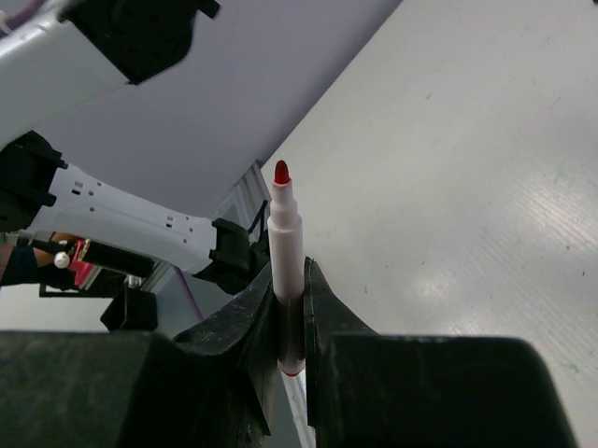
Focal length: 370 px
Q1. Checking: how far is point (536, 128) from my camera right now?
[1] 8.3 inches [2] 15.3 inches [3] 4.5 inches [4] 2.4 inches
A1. [2] 15.3 inches

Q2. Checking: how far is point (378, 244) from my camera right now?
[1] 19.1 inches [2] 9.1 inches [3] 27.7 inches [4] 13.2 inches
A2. [1] 19.1 inches

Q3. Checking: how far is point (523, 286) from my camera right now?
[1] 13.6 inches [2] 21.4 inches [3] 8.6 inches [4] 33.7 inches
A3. [1] 13.6 inches

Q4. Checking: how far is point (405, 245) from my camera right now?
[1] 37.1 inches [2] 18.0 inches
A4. [2] 18.0 inches

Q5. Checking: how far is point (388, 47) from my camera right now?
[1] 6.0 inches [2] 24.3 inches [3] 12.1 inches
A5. [2] 24.3 inches

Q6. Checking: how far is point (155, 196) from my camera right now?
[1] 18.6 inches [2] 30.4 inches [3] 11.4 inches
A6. [2] 30.4 inches

